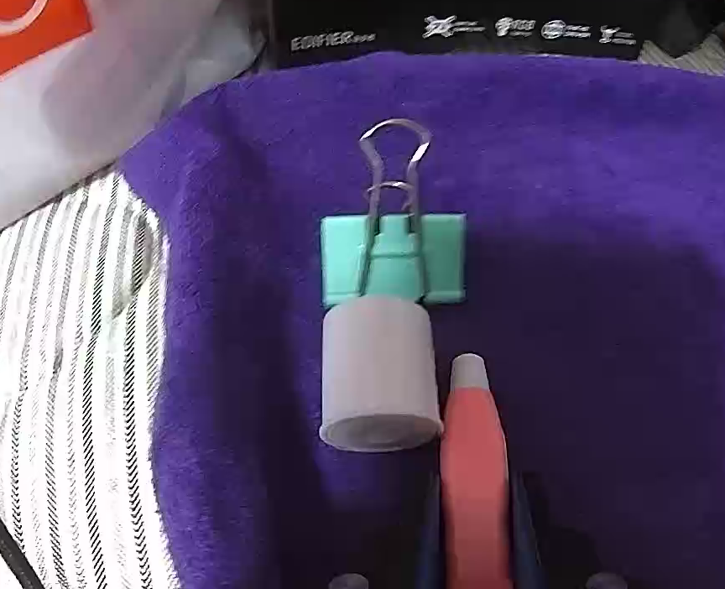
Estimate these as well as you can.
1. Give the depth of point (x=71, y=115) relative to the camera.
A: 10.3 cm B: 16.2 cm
B
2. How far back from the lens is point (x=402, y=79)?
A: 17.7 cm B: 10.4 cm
A
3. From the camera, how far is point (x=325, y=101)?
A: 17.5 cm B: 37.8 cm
A
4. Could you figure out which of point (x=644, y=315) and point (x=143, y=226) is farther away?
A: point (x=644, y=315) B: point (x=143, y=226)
B
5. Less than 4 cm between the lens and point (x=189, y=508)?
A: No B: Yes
A
